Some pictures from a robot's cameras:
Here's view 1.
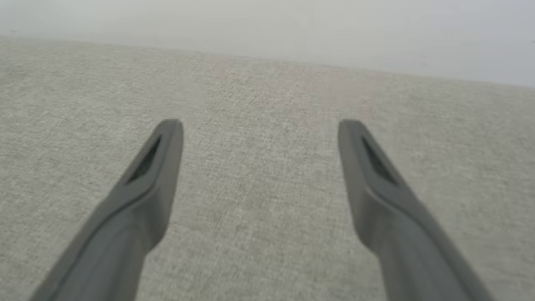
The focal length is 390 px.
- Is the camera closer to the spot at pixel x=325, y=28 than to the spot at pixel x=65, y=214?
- Nope.
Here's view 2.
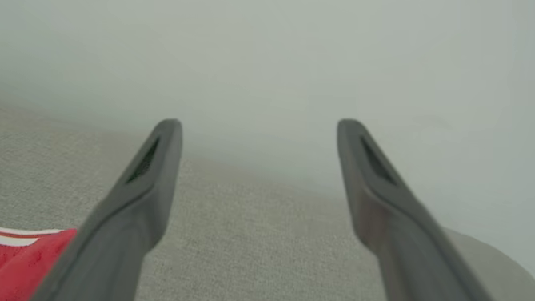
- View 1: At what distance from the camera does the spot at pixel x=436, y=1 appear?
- Seen from the camera, the spot at pixel x=436, y=1 lies at a depth of 40.9 centimetres.
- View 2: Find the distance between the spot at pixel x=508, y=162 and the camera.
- Measured from the camera, the spot at pixel x=508, y=162 is 56.9 centimetres away.
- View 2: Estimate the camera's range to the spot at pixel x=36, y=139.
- The range from the camera to the spot at pixel x=36, y=139 is 39.8 centimetres.
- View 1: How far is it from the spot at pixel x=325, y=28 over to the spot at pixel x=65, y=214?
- The straight-line distance between the spot at pixel x=325, y=28 and the spot at pixel x=65, y=214 is 37.0 centimetres.
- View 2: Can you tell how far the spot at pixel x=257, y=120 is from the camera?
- The distance between the lens and the spot at pixel x=257, y=120 is 58.5 centimetres.
